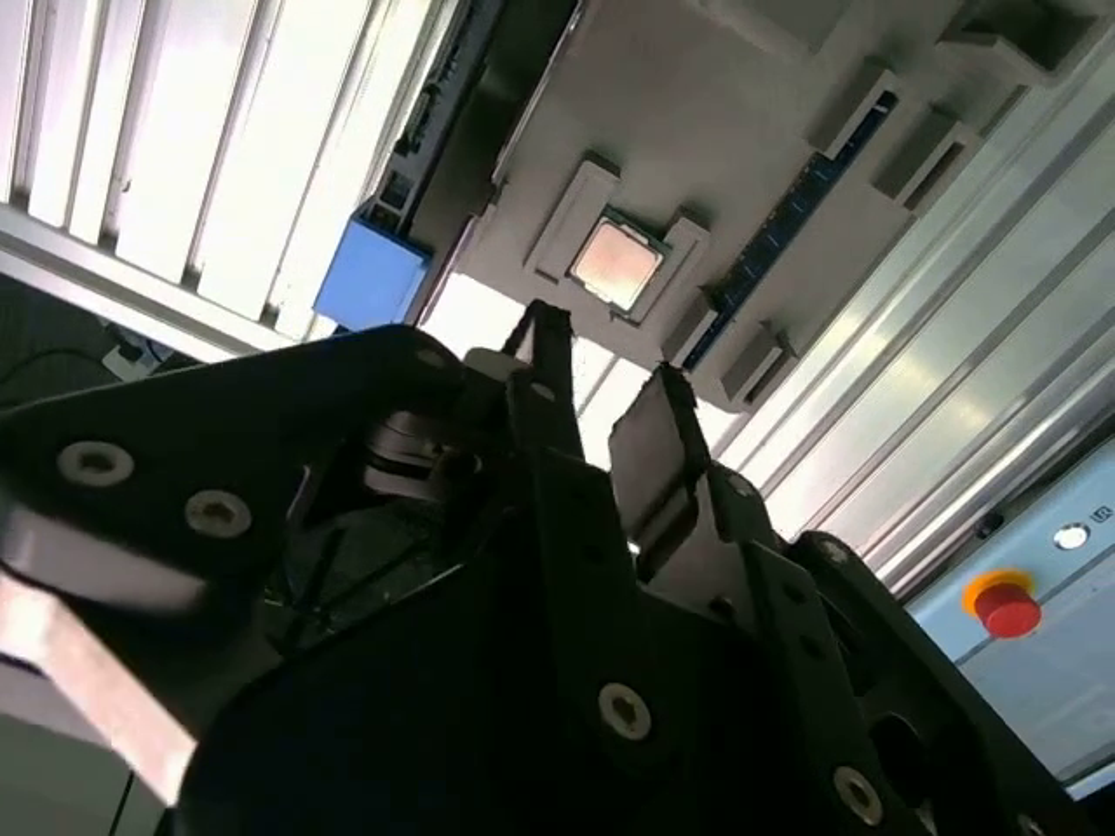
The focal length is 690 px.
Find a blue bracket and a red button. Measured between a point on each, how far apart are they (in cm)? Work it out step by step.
Blue bracket: at (373, 272), depth: about 16.3 cm
Red button: at (1006, 605), depth: about 36.3 cm
Offset across the image: about 31.3 cm
Depth offset = 36.3 - 16.3 = 20.0 cm
Straight-line distance = sqrt(offset across the image^2 + depth offset^2) = sqrt(31.3^2 + 20.0^2) = 37.1 cm
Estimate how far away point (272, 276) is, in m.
0.335
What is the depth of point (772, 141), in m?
0.288
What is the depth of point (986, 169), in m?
0.299
